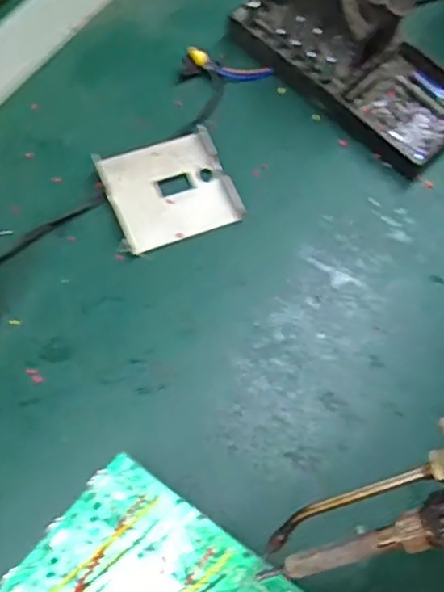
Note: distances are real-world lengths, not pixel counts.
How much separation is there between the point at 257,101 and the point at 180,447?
0.750 feet

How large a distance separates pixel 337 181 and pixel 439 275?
0.283ft

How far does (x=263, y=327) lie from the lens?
34.5 centimetres

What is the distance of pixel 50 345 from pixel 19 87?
17.8 centimetres

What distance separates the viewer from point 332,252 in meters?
0.368

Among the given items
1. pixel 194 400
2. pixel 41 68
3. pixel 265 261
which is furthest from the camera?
pixel 41 68

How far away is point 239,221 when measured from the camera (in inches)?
14.42

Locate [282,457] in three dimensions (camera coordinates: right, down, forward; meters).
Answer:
(0.031, 0.082, 0.312)

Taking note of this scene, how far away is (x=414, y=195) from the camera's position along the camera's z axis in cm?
38.3

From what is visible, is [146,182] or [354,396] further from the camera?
[146,182]

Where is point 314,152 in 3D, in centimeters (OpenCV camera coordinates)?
(5.9, -9.2, 39.5)

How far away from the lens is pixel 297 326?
346 millimetres

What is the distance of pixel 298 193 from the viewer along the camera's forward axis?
38.1cm

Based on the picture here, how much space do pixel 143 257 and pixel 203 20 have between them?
0.182 meters

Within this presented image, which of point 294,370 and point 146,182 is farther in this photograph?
point 146,182

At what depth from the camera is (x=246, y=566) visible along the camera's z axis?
0.250m

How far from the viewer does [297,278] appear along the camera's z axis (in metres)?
0.360

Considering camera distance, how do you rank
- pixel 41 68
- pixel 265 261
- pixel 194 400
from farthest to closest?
1. pixel 41 68
2. pixel 265 261
3. pixel 194 400

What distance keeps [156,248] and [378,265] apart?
13.0 cm

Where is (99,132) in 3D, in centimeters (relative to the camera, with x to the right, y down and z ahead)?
(-7.6, -10.2, 39.2)

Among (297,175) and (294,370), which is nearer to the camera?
(294,370)

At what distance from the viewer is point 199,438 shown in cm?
31.6

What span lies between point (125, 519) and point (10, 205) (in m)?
0.201
